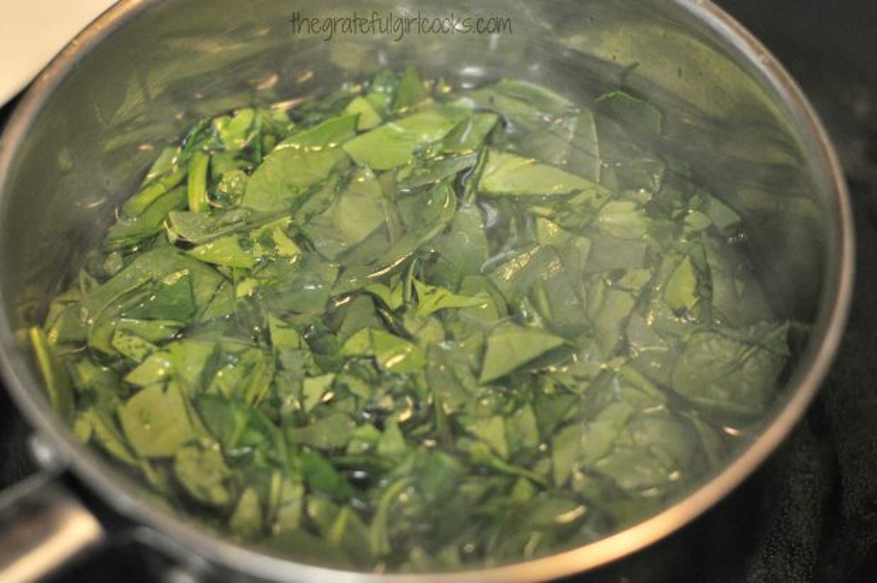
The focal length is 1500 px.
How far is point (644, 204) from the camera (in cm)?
37.9
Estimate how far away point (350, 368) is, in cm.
33.9
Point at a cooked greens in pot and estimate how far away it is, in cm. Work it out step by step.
Pixel: (415, 328)
Opposite edges: (30, 334), (782, 323)
Size in pixels = √((782 − 30)² + (334 − 323)²) = 752 px
Actual size ≈ 17.5 cm
Depth = focal length × actual size ÷ size in pixels = 1500 × 17.5 ÷ 752 = 34.9 cm
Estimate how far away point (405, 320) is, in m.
0.35
